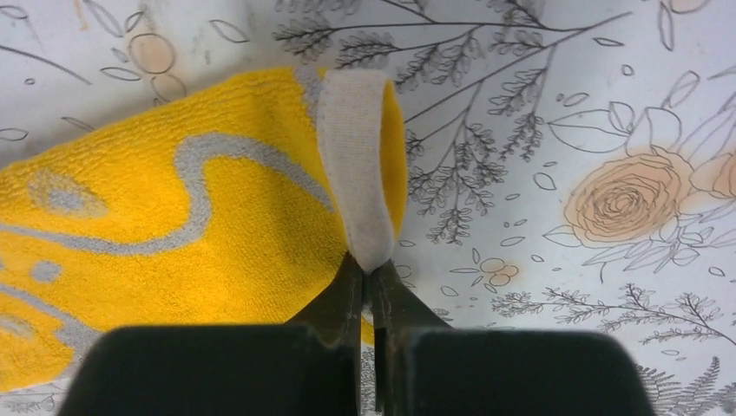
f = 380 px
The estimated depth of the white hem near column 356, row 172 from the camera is 4.4 inches.
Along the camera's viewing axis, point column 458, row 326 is 7.0 inches out.
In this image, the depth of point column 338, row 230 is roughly 5.5 inches.
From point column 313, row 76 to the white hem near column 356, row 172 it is 1.2 inches.
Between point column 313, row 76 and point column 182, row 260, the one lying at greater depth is point column 182, row 260.
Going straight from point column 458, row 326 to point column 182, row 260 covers 4.9 inches.
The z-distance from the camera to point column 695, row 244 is 5.5 inches.
